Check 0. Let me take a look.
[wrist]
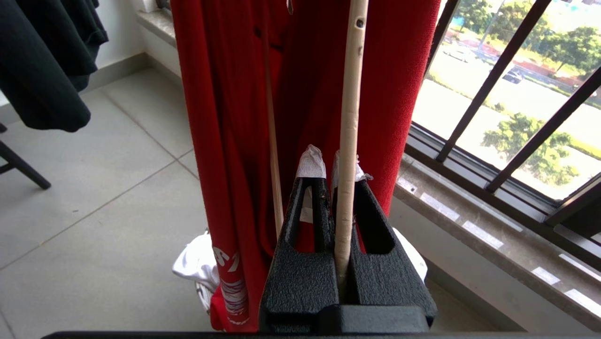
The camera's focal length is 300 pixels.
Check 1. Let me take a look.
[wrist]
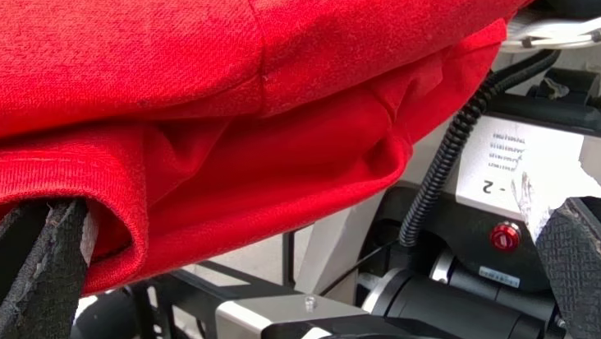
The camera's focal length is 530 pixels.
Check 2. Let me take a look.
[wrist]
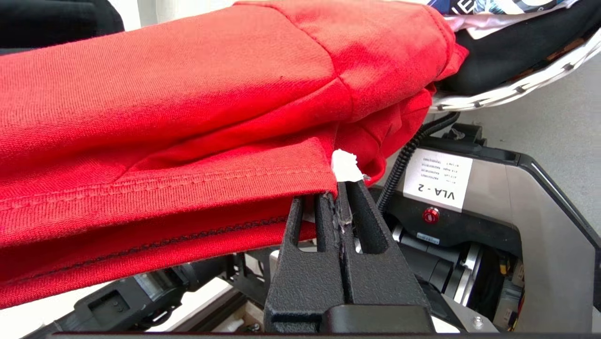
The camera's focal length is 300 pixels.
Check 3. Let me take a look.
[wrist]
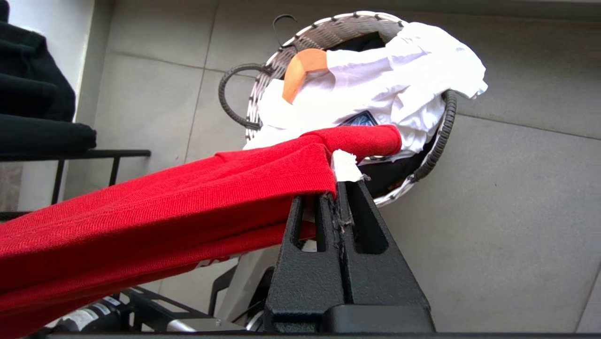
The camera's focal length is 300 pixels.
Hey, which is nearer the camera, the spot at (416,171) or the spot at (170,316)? the spot at (416,171)
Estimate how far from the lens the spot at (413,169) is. 50.4 centimeters
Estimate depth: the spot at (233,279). 77.5 centimeters
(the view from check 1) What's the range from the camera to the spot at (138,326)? 53.9 centimeters
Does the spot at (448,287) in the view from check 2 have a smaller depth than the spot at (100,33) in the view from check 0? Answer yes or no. yes
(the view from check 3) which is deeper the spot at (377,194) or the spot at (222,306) the spot at (222,306)
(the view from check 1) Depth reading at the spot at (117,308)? 51.8 centimeters
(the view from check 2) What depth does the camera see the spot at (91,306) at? 41.8 centimeters
